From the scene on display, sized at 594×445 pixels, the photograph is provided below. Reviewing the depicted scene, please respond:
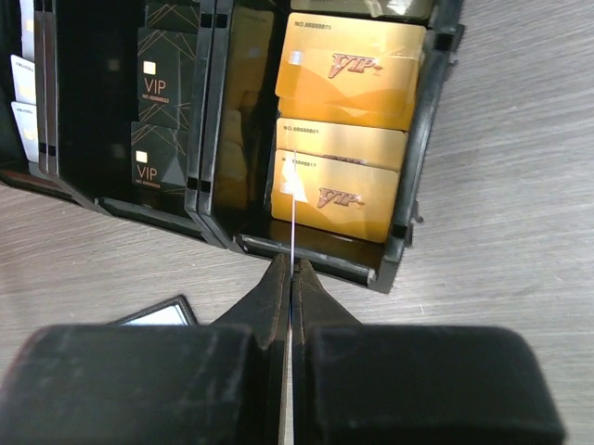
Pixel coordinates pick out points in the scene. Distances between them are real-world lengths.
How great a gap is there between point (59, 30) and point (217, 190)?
14.3 centimetres

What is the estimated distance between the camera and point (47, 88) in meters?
0.234

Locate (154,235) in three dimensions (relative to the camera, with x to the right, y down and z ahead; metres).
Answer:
(-0.131, 0.013, 0.330)

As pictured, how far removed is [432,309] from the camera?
0.265m

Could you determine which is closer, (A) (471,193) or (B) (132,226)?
(A) (471,193)

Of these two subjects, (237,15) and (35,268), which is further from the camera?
(35,268)

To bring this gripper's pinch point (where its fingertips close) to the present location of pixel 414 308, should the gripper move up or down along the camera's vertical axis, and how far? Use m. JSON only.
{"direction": "down", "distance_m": 0.046}

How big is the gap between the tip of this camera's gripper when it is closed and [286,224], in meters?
0.121

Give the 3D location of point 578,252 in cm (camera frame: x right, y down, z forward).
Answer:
(17.8, 1.9, 22.8)

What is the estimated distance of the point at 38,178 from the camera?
1.004ft

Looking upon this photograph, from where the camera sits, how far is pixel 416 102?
17.0cm

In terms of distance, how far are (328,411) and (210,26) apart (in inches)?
8.10

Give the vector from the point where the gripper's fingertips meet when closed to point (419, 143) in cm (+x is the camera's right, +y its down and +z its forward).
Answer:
(6.0, -5.5, 2.2)

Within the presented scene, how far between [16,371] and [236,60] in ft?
0.643

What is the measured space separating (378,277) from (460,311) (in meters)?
0.087

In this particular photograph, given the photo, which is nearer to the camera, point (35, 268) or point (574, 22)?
point (574, 22)

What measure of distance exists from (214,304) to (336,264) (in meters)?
0.141

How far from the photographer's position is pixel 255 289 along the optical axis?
10.6 cm

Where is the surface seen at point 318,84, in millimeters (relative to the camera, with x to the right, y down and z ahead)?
(13, -89, 236)

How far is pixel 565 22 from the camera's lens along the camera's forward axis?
0.207m

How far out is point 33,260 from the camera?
0.387 meters

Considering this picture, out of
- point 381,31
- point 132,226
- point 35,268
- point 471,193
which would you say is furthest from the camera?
point 35,268

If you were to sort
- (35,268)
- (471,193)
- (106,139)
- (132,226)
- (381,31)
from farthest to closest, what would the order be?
(35,268)
(132,226)
(106,139)
(471,193)
(381,31)

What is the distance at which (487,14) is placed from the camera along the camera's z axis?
21.7 cm

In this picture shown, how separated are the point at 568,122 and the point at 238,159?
201mm

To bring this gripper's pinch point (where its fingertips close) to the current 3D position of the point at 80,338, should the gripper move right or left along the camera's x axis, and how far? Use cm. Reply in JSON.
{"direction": "left", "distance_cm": 1.8}

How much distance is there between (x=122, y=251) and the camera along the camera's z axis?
0.346 meters
